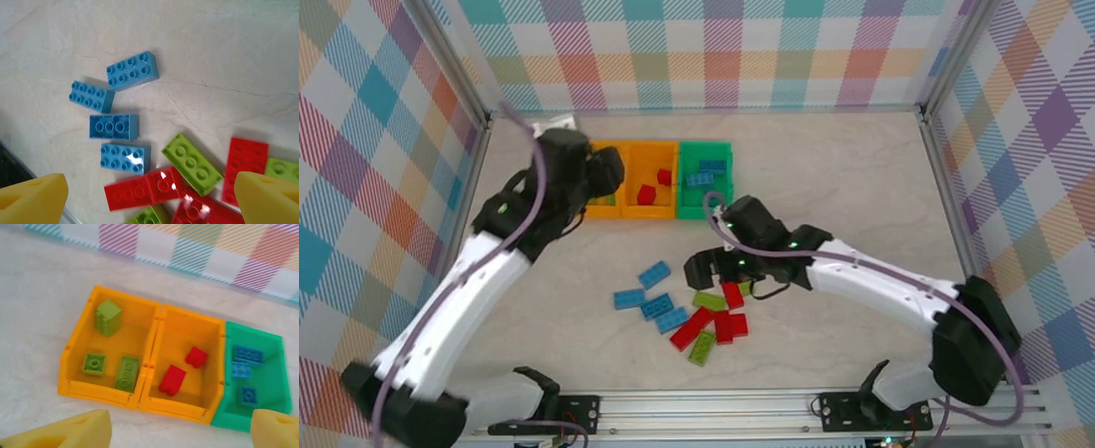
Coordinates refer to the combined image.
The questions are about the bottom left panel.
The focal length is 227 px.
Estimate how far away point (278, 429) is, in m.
0.071
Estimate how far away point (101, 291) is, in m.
0.381
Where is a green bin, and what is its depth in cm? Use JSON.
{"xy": [269, 387], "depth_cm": 42.1}
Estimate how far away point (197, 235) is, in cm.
49.9
